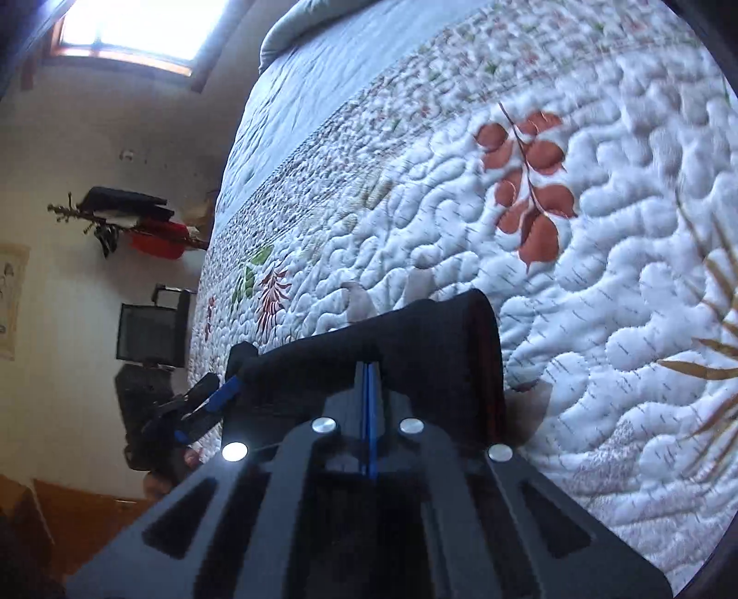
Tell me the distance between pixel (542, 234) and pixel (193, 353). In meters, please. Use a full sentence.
distance from pixel (542, 234) to pixel (193, 353) is roughly 0.805 m
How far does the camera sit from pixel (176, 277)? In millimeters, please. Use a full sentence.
The range from the camera to pixel (176, 277) is 1934 mm.
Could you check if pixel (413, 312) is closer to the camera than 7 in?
Yes.
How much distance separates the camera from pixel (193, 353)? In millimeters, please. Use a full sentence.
The depth of pixel (193, 353) is 660 mm.
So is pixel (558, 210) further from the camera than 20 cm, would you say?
No.
